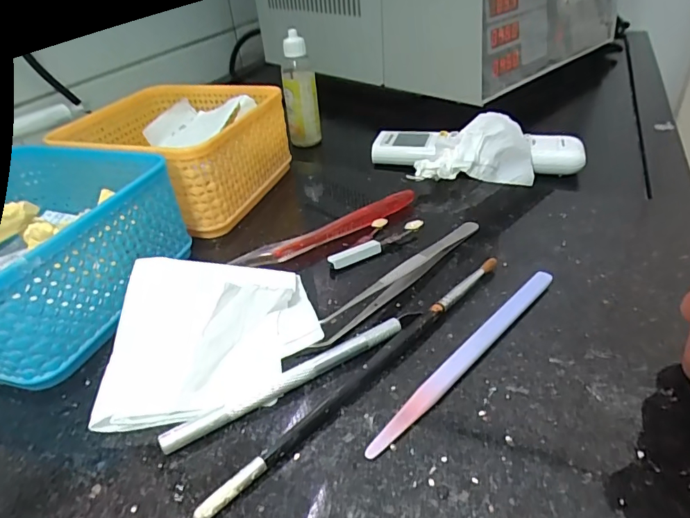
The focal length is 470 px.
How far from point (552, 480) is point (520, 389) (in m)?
0.039

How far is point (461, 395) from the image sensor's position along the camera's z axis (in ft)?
0.653

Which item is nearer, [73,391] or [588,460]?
[588,460]

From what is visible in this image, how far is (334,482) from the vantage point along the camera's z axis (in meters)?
0.172

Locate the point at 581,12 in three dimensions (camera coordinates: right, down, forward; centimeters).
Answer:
(29.4, -30.6, 58.4)

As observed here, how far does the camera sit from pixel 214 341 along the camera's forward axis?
22.8 centimetres

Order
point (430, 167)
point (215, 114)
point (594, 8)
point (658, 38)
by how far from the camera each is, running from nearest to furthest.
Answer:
1. point (430, 167)
2. point (215, 114)
3. point (594, 8)
4. point (658, 38)

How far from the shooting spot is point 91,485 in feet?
0.586

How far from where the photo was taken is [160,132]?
1.215 ft

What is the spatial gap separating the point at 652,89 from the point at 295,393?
1000mm

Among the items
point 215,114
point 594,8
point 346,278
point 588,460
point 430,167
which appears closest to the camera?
point 588,460

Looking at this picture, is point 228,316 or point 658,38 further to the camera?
point 658,38

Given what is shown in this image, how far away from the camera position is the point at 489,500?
0.534 feet

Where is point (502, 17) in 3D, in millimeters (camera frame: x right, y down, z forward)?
(156, -238, 463)

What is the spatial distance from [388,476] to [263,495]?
0.151 ft

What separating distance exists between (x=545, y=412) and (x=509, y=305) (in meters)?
0.061

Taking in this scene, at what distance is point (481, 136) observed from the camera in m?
0.352

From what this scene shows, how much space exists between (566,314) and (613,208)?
0.119 metres

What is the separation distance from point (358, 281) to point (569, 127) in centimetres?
52.8

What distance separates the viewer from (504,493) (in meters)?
0.164

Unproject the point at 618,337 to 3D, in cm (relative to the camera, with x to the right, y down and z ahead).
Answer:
(12.7, 3.7, 21.8)

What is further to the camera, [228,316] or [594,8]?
[594,8]

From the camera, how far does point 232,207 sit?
1.045ft
